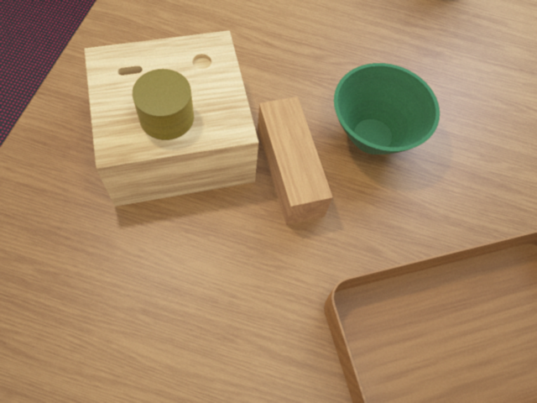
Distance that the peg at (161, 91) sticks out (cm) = 4
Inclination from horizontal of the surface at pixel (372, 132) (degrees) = 0
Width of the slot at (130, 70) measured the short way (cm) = 1
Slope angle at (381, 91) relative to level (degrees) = 62
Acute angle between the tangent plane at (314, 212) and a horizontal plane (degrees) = 90
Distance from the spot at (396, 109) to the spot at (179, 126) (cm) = 23
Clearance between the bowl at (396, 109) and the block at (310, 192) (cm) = 3
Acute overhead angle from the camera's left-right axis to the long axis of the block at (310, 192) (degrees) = 75
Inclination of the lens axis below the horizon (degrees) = 64
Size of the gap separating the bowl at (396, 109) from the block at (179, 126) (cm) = 8
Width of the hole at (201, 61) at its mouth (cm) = 2
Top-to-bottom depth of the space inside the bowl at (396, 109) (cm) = 5
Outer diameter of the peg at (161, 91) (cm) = 5
